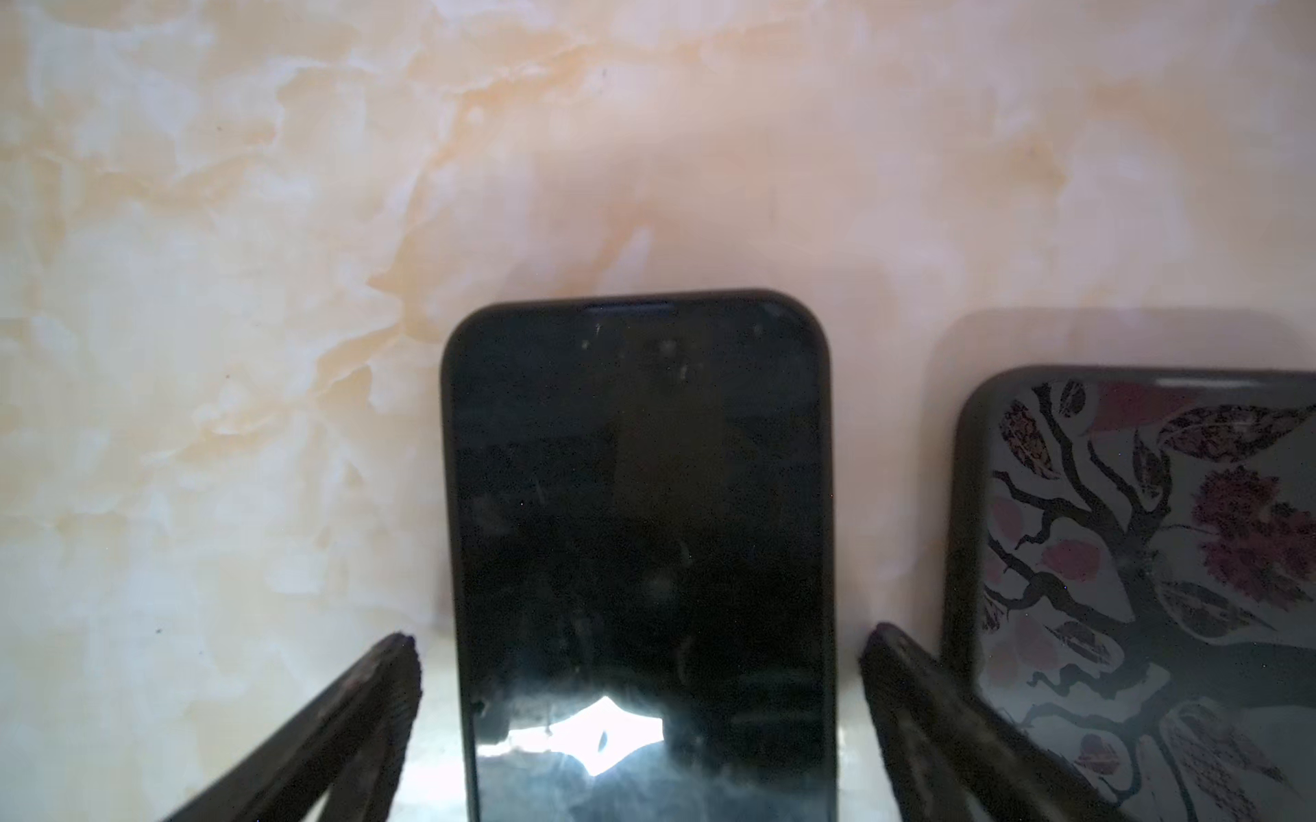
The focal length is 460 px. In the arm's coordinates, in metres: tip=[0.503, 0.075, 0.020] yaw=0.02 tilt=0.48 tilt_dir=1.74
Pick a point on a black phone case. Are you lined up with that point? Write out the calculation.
Black phone case: pixel (756, 295)
Where the gripper would land: (632, 654)
Gap right in the picture ≈ 0.024 m
Gap up in the picture ≈ 0.068 m
Picture right, in the arm's axes = (cos(yaw), sin(yaw)) = (cos(0.02), sin(0.02)) = (1.000, 0.020)
Picture up, in the arm's axes = (-sin(yaw), cos(yaw)) = (-0.020, 1.000)
Move = gap right × picture right + gap up × picture up = 0.024 × (1.000, 0.020) + 0.068 × (-0.020, 1.000) = (0.023, 0.068) m
New position = tip + move = (0.503, 0.075) + (0.023, 0.068) = (0.526, 0.143) m
Distance to move = √(0.023² + 0.068²) = 0.072 m
Lined up (within 0.02 m)? 0.072 ≥ 0.02, so no
